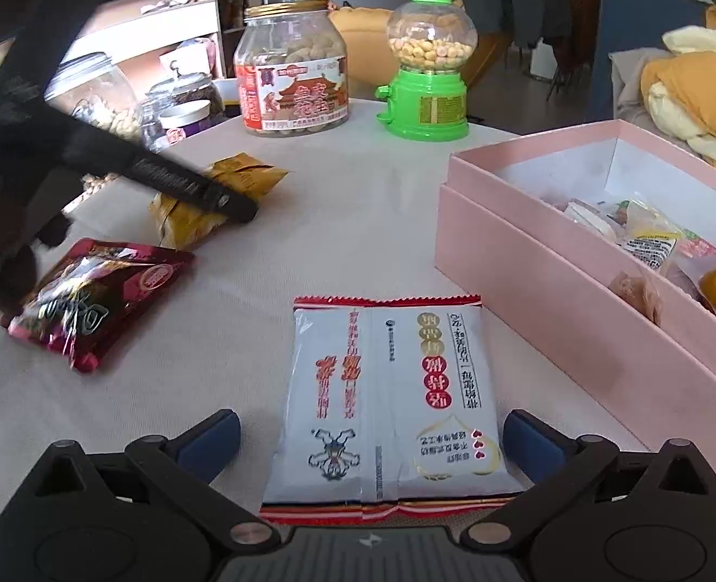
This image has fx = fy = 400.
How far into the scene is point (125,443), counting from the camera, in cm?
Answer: The camera is 14.2 cm from point (125,443).
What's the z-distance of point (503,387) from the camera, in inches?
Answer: I'd say 6.2 in.
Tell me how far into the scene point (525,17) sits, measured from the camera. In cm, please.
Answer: That's 104.9 cm.
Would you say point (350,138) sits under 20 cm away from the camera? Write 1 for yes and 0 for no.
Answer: 0
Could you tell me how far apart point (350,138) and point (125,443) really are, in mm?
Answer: Just about 325 mm.
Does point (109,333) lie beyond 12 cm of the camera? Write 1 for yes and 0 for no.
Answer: 1
